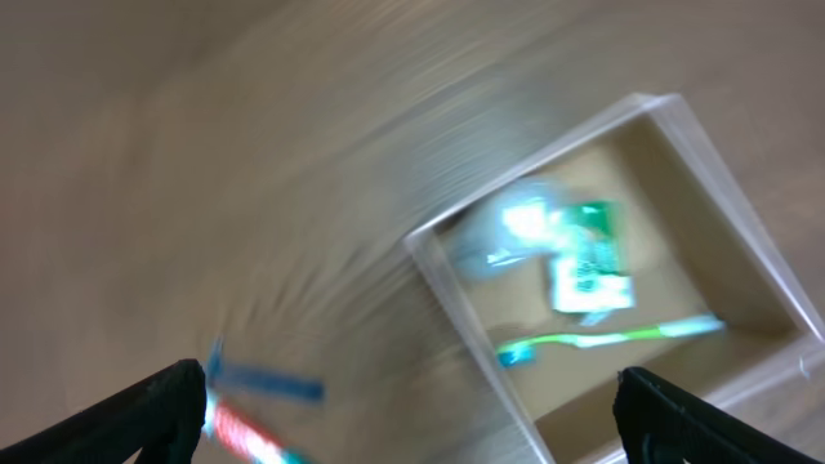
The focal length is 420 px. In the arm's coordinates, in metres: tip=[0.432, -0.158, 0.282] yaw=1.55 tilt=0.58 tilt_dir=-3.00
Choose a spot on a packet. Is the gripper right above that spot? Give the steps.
Packet: at (587, 258)
Going straight down, the gripper lands at: (446, 306)
Offset right in the picture ≈ 0.122 m
Offset up in the picture ≈ 0.044 m
Picture right, in the arm's axes = (cos(yaw), sin(yaw)) = (cos(1.55), sin(1.55)) = (0.021, 1.000)
Picture up, in the arm's axes = (-sin(yaw), cos(yaw)) = (-1.000, 0.021)
Move = offset right × picture right + offset up × picture up = 0.122 × (0.021, 1.000) + 0.044 × (-1.000, 0.021) = (-0.041, 0.123) m
New position = tip + move = (0.432, -0.158) + (-0.041, 0.123) = (0.391, -0.035) m
Distance to move = √((-0.041)² + 0.123²) = 0.130 m
Lined up (within 0.02 m)? 0.130 ≥ 0.02, so no
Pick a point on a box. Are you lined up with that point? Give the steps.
Box: at (444, 279)
Going straight down, the gripper lands at: (446, 306)
Offset right in the picture ≈ -0.003 m
Offset up in the picture ≈ 0.025 m
Picture right, in the arm's axes = (cos(yaw), sin(yaw)) = (cos(1.55), sin(1.55)) = (0.021, 1.000)
Picture up, in the arm's axes = (-sin(yaw), cos(yaw)) = (-1.000, 0.021)
Move = offset right × picture right + offset up × picture up = -0.003 × (0.021, 1.000) + 0.025 × (-1.000, 0.021) = (-0.025, -0.002) m
New position = tip + move = (0.432, -0.158) + (-0.025, -0.002) = (0.407, -0.160) m
Distance to move = √((-0.025)² + (-0.002)²) = 0.025 m
Lined up (within 0.02 m)? 0.025 ≥ 0.02, so no
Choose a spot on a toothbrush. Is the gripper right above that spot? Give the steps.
Toothbrush: at (606, 338)
Going straight down, the gripper lands at: (446, 306)
Offset right in the picture ≈ 0.140 m
Offset up in the picture ≈ -0.025 m
Picture right, in the arm's axes = (cos(yaw), sin(yaw)) = (cos(1.55), sin(1.55)) = (0.021, 1.000)
Picture up, in the arm's axes = (-sin(yaw), cos(yaw)) = (-1.000, 0.021)
Move = offset right × picture right + offset up × picture up = 0.140 × (0.021, 1.000) + (-0.025) × (-1.000, 0.021) = (0.028, 0.139) m
New position = tip + move = (0.432, -0.158) + (0.028, 0.139) = (0.460, -0.019) m
Distance to move = √(0.028² + 0.139²) = 0.142 m
Lined up (within 0.02 m)? 0.142 ≥ 0.02, so no
